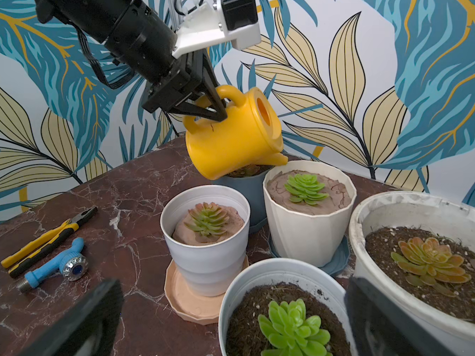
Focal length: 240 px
The axial distance from the jaws to the ribbed pot at column 309, row 235 is 19 cm.
Right now, the can at column 229, row 136 is 24 cm from the gripper tips.
To center on the ribbed pot at column 309, row 235, the arm must translate right.
